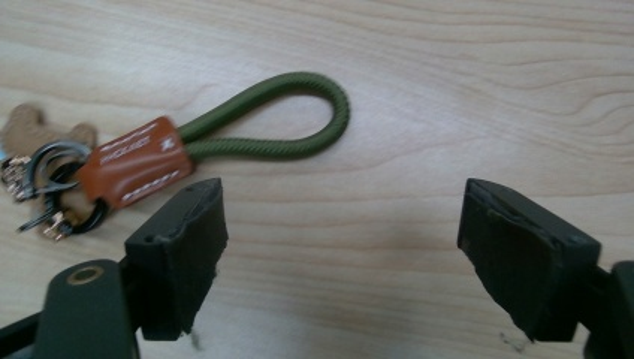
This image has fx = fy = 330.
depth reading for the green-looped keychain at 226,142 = 12.2 centimeters
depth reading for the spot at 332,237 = 12.8 centimeters
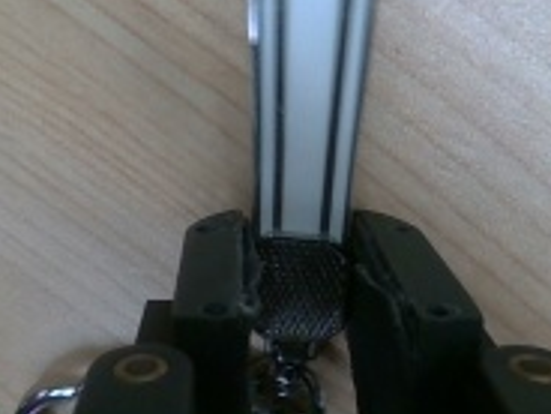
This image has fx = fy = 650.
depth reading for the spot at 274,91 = 8.1 centimeters
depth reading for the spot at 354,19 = 7.8 centimeters
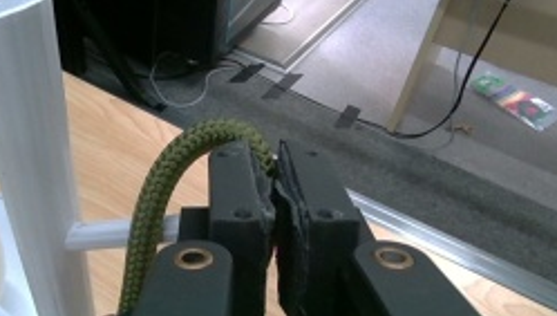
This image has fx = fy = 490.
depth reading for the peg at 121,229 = 11.7 centimeters
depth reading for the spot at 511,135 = 169.0 centimeters
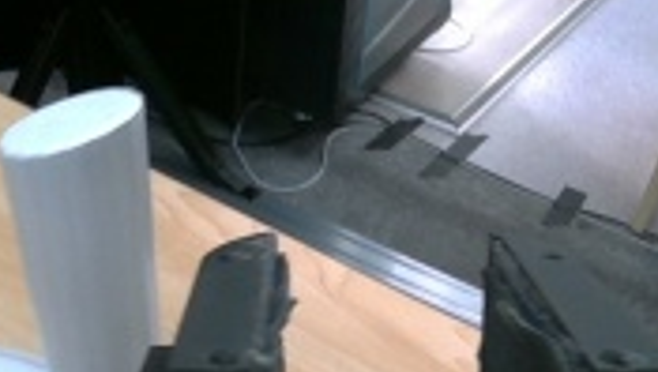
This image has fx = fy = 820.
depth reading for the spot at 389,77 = 192.2 centimeters
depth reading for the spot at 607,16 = 226.9 centimeters
